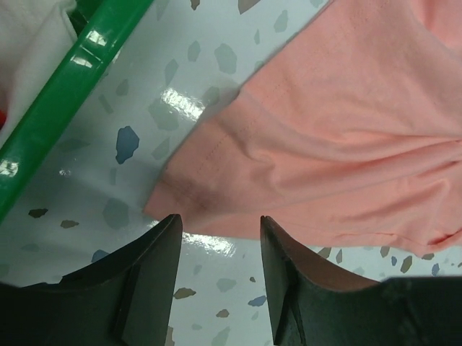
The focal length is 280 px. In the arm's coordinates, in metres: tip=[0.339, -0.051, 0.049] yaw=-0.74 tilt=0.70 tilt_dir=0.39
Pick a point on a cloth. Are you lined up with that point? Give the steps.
Cloth: pixel (337, 144)
Going straight down, the gripper lands at: (201, 200)
Error right in the image ~ 0.106 m
Error up in the image ~ 0.033 m
Image right, in the arm's axes = (cos(yaw), sin(yaw)) = (cos(-0.74), sin(-0.74)) = (0.738, -0.674)
Image up, in the arm's axes = (-sin(yaw), cos(yaw)) = (0.674, 0.738)
Move = error right * image right + error up * image up = 0.106 * (0.738, -0.674) + 0.033 * (0.674, 0.738) = (0.100, -0.047) m
Target = tip + move = (0.339, -0.051) + (0.100, -0.047) = (0.439, -0.098) m
Length of the move = sqrt(0.100**2 + (-0.047)**2) = 0.110 m
Lined up (within 0.02 m)? 0.110 >= 0.02, so no
